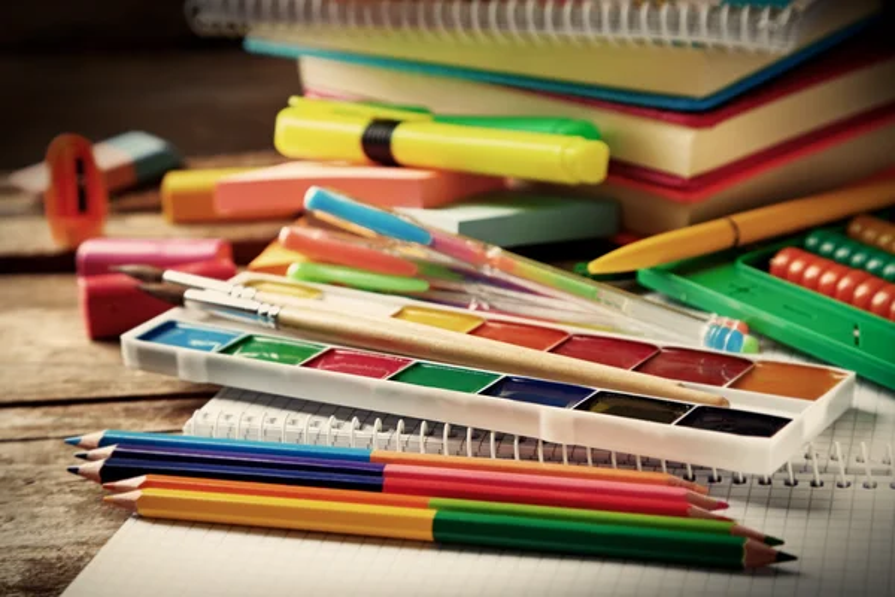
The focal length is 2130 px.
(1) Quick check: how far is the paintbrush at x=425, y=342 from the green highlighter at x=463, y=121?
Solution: 167 mm.
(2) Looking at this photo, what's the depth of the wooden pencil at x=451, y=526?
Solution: 541 mm.
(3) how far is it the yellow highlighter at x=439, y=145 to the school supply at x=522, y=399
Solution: 170 mm.
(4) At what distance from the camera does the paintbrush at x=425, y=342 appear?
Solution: 609 mm.
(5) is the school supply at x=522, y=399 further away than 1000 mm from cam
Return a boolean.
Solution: False
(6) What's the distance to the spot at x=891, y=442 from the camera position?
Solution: 583 mm.
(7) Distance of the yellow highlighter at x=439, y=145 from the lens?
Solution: 736 mm.
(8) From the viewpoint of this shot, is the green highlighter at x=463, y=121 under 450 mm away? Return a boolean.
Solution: False
